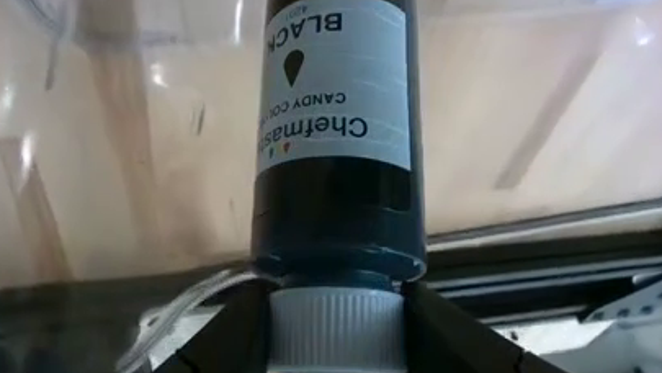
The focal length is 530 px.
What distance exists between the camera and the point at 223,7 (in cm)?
16.8

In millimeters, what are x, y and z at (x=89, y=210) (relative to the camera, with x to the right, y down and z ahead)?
(-103, 10, 218)

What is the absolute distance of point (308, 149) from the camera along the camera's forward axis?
9.7 centimetres

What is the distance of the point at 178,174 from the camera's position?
21.6cm

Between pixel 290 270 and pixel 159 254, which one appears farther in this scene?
pixel 159 254

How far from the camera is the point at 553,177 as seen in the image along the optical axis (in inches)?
10.84

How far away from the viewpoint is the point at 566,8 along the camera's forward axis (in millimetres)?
200

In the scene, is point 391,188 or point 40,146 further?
point 40,146

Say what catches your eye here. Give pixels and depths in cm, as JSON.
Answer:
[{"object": "black bottle", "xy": [335, 113], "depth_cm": 9.8}]

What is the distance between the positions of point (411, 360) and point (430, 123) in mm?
149

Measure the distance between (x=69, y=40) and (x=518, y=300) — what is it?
11.71 inches

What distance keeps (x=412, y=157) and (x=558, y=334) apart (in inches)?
14.32

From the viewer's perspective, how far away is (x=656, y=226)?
33.4 centimetres

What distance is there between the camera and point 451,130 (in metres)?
0.23

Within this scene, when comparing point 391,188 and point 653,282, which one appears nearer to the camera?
point 391,188

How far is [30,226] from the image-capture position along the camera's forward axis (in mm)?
217

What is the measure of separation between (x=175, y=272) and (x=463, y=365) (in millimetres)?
214

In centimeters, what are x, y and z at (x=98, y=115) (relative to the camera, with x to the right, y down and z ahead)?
(-8.3, -2.5, 18.6)
